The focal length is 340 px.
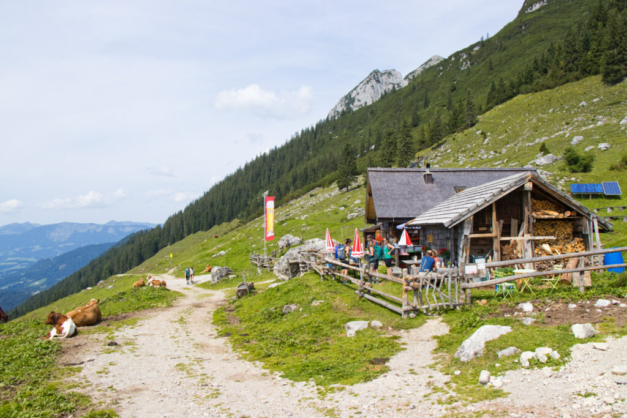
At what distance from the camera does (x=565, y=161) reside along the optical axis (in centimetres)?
3528

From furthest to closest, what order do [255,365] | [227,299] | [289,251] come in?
[289,251] → [227,299] → [255,365]

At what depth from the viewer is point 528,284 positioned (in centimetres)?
1295

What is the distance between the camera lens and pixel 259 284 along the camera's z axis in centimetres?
2880

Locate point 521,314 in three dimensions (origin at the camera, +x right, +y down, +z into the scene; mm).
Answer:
(6334, 3200, 10250)

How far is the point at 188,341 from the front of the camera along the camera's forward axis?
1429 centimetres

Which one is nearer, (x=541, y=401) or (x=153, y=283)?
(x=541, y=401)

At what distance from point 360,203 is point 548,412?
46489 millimetres

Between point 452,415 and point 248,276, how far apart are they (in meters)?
30.7

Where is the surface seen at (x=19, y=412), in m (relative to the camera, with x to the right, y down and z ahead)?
(-6.45, 4.46, 7.40)

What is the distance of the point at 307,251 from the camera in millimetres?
27422

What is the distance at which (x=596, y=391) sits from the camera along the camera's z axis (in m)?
5.67

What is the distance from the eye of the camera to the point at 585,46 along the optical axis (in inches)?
2660

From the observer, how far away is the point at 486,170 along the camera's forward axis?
102ft

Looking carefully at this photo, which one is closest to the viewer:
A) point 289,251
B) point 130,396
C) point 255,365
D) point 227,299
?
point 130,396

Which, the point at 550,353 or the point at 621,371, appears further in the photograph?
the point at 550,353

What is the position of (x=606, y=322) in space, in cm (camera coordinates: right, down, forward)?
(746, 290, 859)

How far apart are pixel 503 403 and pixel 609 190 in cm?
3048

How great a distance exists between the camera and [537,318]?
9547mm

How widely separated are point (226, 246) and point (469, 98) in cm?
6330

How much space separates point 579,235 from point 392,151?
56042mm

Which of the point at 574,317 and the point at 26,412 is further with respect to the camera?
the point at 574,317

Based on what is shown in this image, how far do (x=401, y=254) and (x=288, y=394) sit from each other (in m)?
15.7
